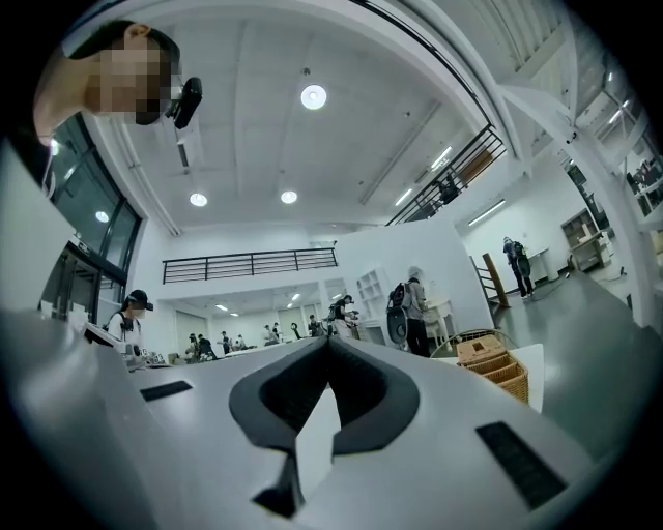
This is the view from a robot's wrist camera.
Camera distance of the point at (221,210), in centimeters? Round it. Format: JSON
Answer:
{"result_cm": 485}
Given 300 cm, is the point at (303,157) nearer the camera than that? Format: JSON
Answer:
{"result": false}
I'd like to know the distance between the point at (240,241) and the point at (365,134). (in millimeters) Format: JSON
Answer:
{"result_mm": 5609}
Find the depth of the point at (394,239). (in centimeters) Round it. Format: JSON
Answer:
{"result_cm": 334}
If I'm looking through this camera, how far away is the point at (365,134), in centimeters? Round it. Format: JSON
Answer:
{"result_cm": 430}
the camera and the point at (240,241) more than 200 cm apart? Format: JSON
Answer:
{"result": true}
